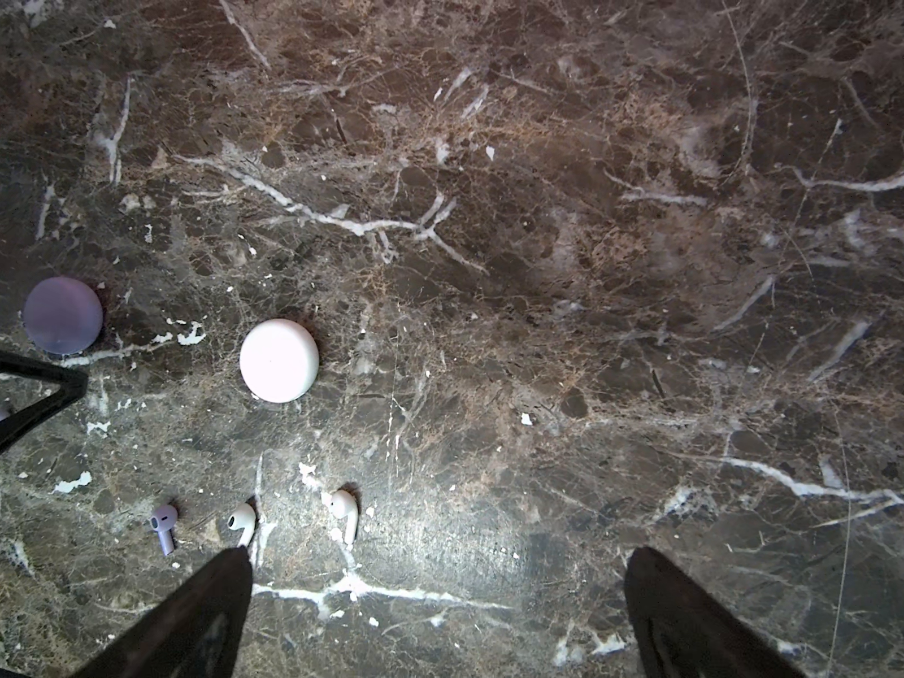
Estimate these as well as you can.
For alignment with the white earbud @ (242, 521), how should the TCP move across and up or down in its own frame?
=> left by 5.2 in / down by 4.9 in
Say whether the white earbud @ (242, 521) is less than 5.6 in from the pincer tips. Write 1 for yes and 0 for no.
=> 0
